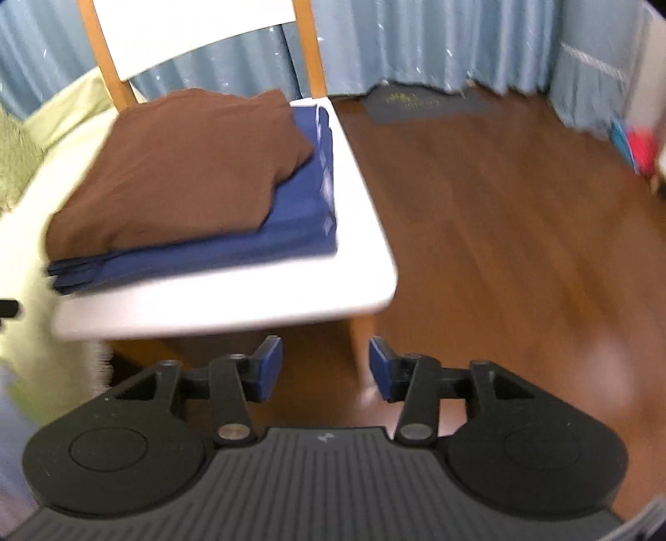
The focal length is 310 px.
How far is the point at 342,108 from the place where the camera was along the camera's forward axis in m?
1.272

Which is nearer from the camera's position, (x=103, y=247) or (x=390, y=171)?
(x=103, y=247)

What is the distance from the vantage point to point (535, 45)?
0.982 m

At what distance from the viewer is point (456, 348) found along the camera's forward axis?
2.085 ft

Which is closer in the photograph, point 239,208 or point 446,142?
point 239,208

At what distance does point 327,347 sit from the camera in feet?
2.174

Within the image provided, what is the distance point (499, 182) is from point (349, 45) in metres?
0.845

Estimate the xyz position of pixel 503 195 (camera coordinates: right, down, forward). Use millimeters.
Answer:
(577, -231, 872)

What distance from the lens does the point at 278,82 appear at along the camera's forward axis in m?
1.133

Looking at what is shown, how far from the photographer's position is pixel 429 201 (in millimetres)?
897

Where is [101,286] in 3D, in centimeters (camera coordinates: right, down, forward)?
(-24.9, 2.2, 27.4)

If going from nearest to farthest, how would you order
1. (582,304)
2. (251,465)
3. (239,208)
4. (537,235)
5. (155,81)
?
(251,465) → (239,208) → (582,304) → (537,235) → (155,81)

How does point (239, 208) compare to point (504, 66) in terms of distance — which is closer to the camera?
point (239, 208)

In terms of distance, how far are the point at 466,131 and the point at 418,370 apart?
50.18 inches

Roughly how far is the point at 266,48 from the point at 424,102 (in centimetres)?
73.9

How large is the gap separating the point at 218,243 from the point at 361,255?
0.381 ft

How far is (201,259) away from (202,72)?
46.53 inches

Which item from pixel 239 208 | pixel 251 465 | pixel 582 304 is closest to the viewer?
pixel 251 465

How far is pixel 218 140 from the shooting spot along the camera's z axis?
25.1 cm

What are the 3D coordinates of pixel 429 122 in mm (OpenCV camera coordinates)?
(426, -597, 1135)

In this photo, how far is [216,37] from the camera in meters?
0.380

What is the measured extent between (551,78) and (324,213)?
1846 millimetres

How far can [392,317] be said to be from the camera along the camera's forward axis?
706 mm
